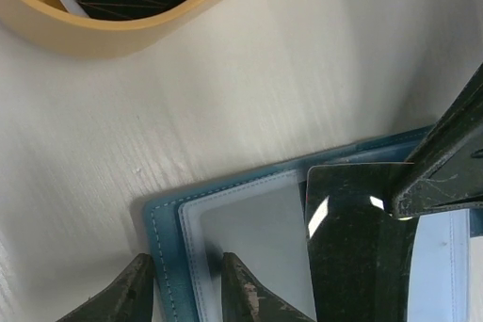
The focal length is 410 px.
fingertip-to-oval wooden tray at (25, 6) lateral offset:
Left by 0.036 m
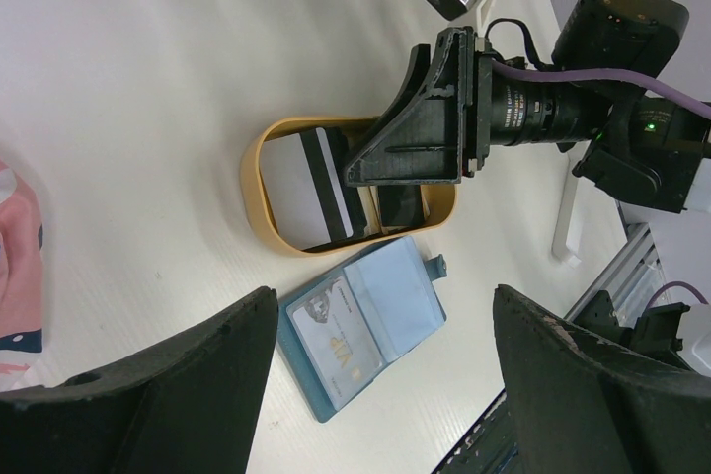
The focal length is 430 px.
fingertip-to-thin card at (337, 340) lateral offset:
Left by 0.040 m
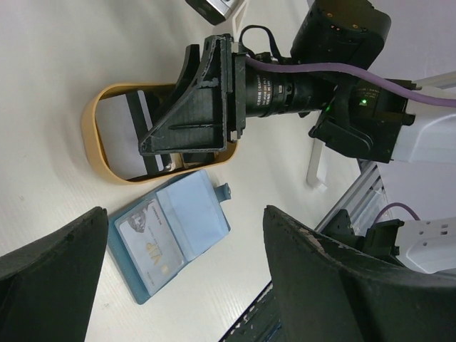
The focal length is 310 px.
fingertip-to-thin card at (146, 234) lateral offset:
Left by 0.044 m
